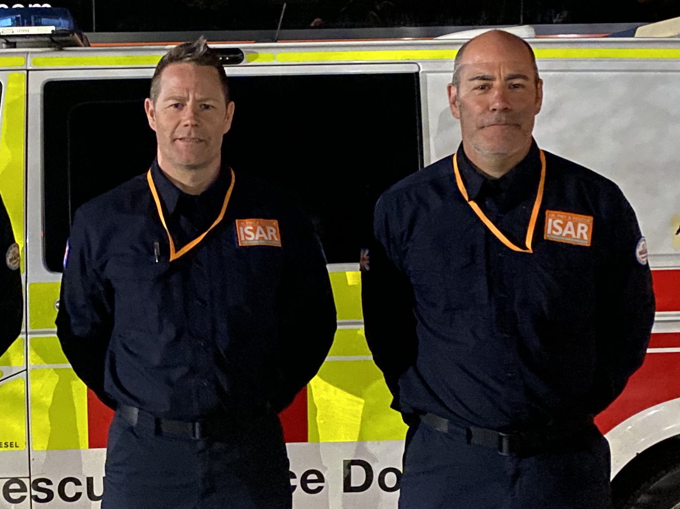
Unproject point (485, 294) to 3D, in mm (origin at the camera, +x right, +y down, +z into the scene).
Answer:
(337, 96, 3031)

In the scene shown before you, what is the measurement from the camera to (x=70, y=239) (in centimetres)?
311

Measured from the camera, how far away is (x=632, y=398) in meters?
4.44

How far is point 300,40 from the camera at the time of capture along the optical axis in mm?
6973

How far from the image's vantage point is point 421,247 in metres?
3.11

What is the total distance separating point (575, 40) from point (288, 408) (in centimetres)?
161

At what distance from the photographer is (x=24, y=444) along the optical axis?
13.4 feet

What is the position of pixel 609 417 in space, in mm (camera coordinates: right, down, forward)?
(911, 561, 4443)

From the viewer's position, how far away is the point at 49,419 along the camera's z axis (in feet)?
13.5

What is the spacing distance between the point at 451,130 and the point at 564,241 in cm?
139

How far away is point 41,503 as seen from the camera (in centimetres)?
414

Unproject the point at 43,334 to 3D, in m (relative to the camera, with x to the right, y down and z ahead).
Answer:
(-0.98, 0.26, 4.09)

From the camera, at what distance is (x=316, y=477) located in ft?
14.0

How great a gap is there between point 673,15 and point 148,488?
619cm

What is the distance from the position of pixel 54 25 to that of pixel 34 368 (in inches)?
44.8

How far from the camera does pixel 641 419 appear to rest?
4443 millimetres

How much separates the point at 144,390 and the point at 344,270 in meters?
1.40
